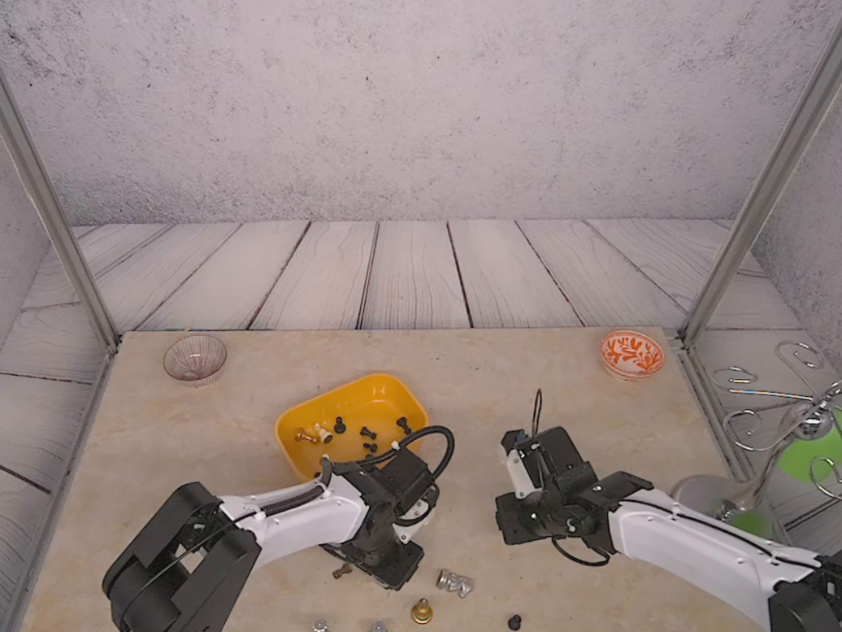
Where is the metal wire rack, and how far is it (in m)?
(805, 409), 0.754 m
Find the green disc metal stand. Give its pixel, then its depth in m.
(823, 427), 0.746 m
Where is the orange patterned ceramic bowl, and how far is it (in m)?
(632, 356), 1.166 m
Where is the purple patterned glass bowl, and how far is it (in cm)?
(194, 357), 116.7 cm
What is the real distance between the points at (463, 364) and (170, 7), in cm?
74.7
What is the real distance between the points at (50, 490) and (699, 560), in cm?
99.1
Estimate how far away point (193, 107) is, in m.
0.930
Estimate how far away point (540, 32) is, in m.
0.852
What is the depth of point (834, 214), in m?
0.893
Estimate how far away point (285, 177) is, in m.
1.019
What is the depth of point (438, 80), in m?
0.897
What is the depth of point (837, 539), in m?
0.896
